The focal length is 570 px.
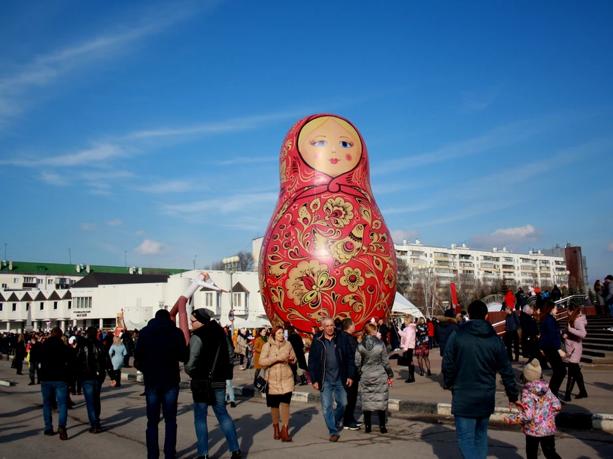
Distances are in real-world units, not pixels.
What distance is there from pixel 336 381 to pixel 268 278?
28.0 ft

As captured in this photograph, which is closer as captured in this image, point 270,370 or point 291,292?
point 270,370

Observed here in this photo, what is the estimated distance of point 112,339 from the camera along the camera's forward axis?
69.8 feet

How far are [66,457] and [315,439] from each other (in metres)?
3.12

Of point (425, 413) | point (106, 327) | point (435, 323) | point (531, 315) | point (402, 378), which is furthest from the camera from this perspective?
point (106, 327)

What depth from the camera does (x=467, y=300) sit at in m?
76.1

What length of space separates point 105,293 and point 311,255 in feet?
173

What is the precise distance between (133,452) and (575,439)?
218 inches

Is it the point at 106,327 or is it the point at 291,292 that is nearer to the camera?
the point at 291,292

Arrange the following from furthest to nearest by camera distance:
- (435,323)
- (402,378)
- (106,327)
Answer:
(106,327)
(435,323)
(402,378)

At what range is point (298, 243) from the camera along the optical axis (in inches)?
632

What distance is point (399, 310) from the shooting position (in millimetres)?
34383

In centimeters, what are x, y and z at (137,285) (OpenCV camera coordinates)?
(-1788, 590, 6061)

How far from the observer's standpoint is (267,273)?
53.9 feet

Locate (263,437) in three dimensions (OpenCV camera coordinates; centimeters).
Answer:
(-59, 287, 791)

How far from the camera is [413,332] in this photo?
1343 centimetres

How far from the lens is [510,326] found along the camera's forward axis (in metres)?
14.9

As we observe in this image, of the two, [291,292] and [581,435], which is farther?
[291,292]

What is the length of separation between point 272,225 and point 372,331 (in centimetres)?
933

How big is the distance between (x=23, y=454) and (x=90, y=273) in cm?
6768

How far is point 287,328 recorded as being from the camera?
1417 cm

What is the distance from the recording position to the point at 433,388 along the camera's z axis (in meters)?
12.2

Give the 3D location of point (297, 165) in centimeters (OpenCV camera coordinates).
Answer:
(-28, -194, 1739)
